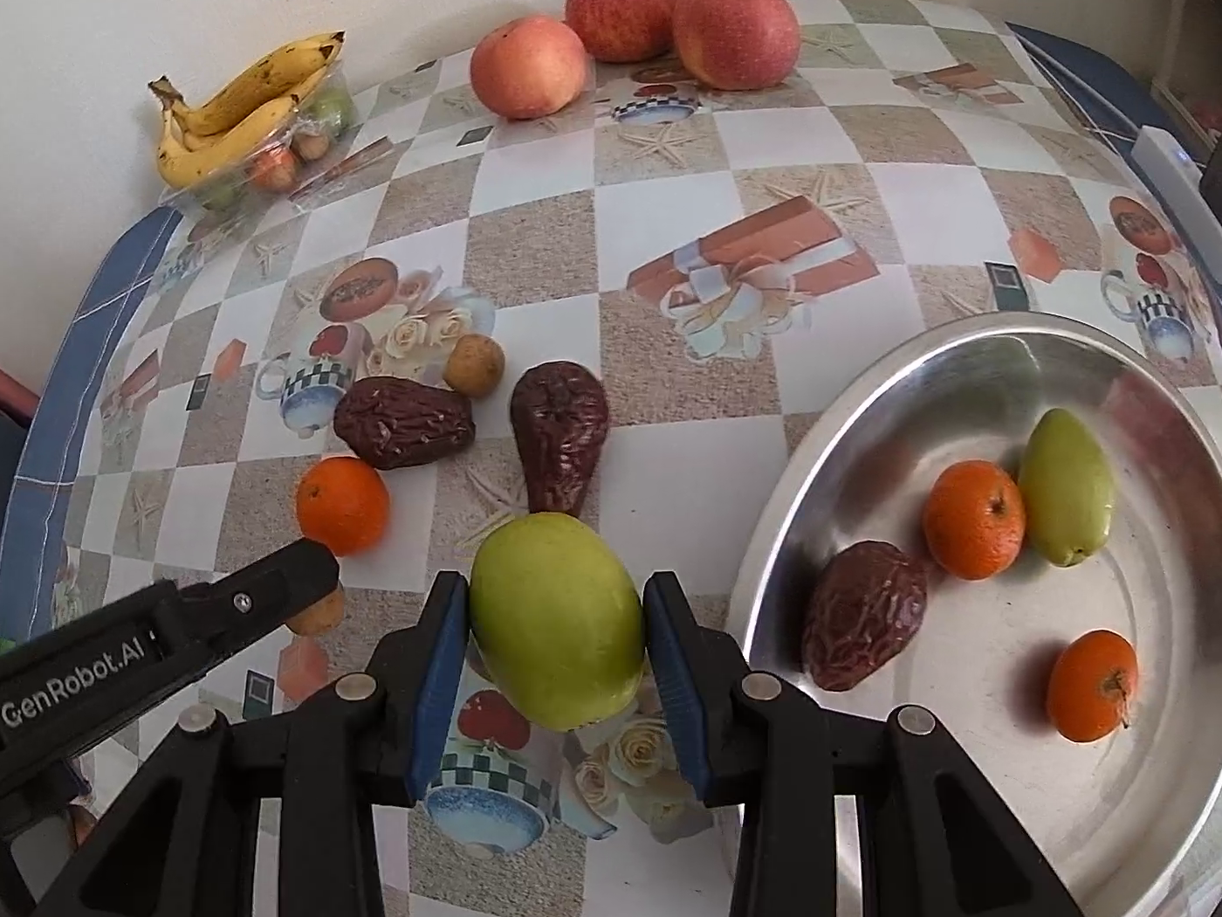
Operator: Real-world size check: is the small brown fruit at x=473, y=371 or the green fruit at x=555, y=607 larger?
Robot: green fruit
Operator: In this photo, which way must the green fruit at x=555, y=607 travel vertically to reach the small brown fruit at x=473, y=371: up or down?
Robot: up
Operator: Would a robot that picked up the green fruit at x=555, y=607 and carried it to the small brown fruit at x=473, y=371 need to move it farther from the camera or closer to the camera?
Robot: farther
